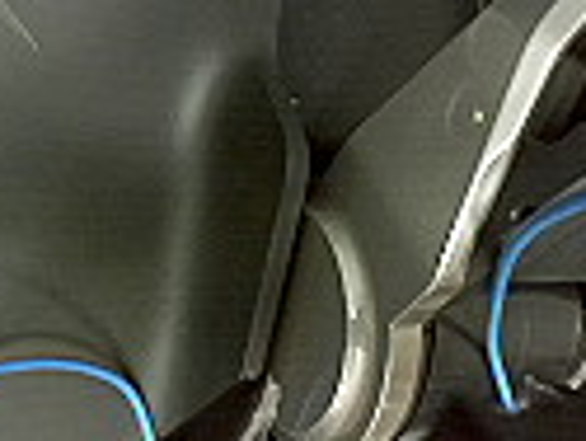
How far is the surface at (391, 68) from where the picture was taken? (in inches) Approx. 10.9 in.
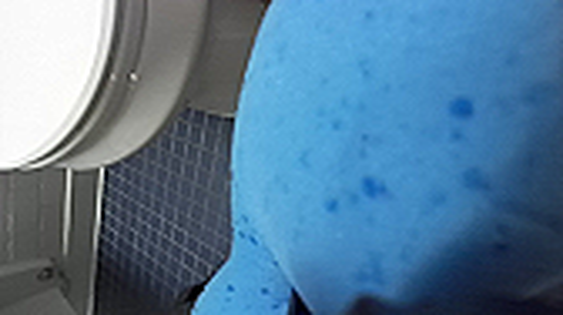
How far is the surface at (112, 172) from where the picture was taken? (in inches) Approx. 39.3 in.
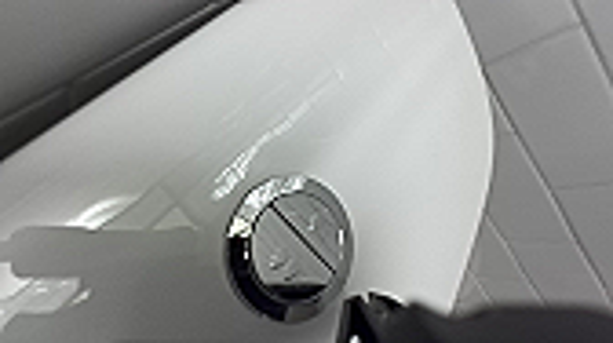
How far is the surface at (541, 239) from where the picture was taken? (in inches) Approx. 14.9 in.
